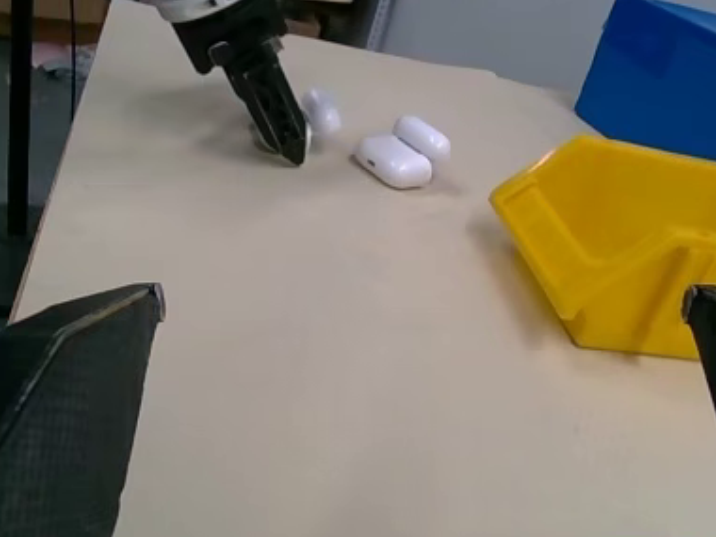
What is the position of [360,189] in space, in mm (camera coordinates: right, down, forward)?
(2, -52, 491)

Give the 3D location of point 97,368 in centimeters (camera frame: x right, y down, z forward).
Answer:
(-2.8, 1.1, 8.1)

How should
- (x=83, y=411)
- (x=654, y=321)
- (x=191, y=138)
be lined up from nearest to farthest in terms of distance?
(x=83, y=411) < (x=654, y=321) < (x=191, y=138)

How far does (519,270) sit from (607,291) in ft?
0.277

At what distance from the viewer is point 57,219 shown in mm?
377

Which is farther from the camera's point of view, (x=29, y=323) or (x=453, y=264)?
(x=453, y=264)

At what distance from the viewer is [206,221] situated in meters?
0.412

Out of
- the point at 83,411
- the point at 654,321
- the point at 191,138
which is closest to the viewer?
the point at 83,411

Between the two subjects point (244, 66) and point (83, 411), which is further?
point (244, 66)

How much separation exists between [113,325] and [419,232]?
37.8 cm

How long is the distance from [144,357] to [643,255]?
0.300m

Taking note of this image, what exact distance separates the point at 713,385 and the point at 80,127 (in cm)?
44.8

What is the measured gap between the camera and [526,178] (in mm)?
439

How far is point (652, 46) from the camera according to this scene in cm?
71.1

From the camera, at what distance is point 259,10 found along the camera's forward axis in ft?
1.437

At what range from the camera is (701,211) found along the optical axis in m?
0.482

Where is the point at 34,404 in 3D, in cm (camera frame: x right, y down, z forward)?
(-2.9, 1.2, 6.7)

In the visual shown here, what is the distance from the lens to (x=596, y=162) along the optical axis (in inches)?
17.62

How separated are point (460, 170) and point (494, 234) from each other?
9.1 centimetres

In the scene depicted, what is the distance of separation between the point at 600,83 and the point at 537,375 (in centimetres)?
50.8

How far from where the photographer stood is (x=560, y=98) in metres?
0.803

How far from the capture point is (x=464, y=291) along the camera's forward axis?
0.411 metres

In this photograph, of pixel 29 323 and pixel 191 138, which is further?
pixel 191 138
